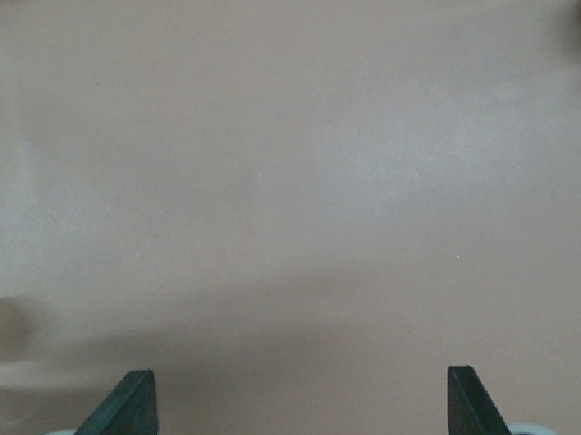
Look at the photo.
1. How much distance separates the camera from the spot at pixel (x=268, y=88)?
The distance from the camera to the spot at pixel (x=268, y=88) is 61.6cm.
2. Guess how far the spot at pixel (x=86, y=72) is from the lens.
In this image, the depth of the spot at pixel (x=86, y=72) is roughly 64.6cm.
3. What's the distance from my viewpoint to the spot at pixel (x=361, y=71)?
The scene depth at the spot at pixel (x=361, y=71) is 60.0cm.
